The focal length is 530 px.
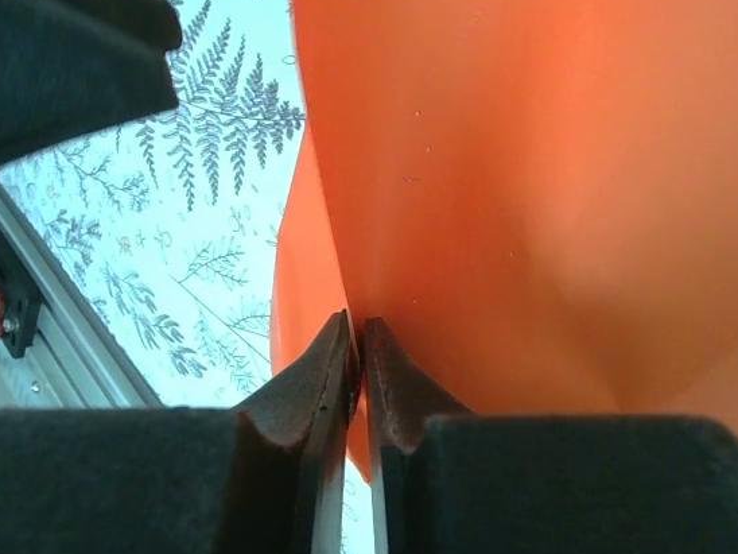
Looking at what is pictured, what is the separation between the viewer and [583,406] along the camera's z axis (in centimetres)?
15.4

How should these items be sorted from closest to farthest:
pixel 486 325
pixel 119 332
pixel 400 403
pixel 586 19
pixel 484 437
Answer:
pixel 484 437
pixel 400 403
pixel 586 19
pixel 486 325
pixel 119 332

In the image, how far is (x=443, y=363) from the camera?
158mm

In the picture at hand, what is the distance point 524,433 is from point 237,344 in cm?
23.4

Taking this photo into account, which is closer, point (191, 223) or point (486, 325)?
point (486, 325)

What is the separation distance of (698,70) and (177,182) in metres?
0.226

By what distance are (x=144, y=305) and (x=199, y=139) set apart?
107mm

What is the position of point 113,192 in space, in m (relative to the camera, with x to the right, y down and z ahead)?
(-0.149, -0.049, 0.304)

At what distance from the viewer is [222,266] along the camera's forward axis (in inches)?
10.01

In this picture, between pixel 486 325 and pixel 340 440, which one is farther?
pixel 486 325

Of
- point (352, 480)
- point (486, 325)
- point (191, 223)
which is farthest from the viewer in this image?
point (191, 223)

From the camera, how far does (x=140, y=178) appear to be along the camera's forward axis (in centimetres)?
28.5

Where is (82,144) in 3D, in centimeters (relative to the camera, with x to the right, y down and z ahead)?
(-17.6, -8.1, 31.8)

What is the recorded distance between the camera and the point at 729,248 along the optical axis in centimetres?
12.9

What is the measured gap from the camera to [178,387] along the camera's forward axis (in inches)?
11.55

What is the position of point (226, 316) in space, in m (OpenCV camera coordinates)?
(-0.069, 0.019, 0.258)

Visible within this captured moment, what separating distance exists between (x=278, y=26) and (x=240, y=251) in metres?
0.099

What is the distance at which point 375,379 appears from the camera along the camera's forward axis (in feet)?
0.332

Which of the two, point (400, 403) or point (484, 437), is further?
point (400, 403)

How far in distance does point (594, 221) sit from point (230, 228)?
0.162 meters

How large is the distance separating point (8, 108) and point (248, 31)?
0.438 feet

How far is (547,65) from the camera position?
0.144m

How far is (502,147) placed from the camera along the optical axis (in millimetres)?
154
